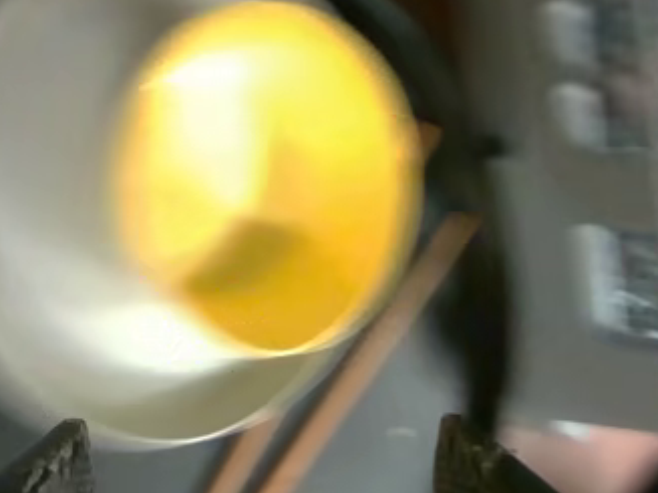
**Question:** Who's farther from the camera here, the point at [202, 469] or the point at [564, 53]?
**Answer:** the point at [564, 53]

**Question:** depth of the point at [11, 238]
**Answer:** 210 millimeters

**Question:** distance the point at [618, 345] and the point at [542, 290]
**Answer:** 45 millimeters

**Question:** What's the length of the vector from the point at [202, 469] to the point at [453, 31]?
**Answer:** 263 millimeters

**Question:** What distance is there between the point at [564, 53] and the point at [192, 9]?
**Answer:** 184 millimeters

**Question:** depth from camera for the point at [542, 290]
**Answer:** 368 millimeters

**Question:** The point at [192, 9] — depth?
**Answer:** 255 millimeters

